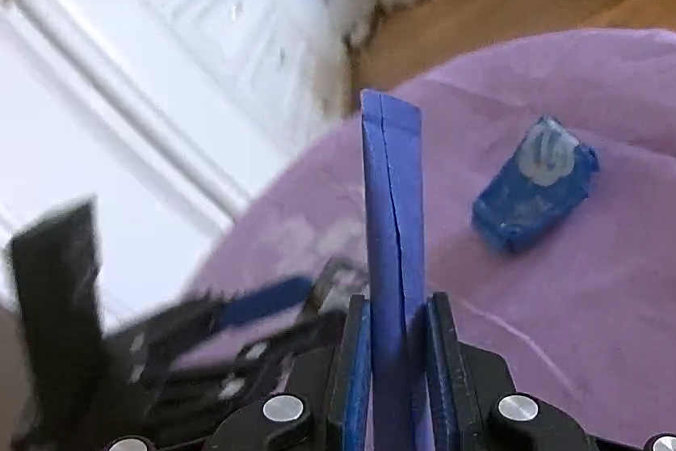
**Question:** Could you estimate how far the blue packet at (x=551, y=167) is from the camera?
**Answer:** 26.9 centimeters

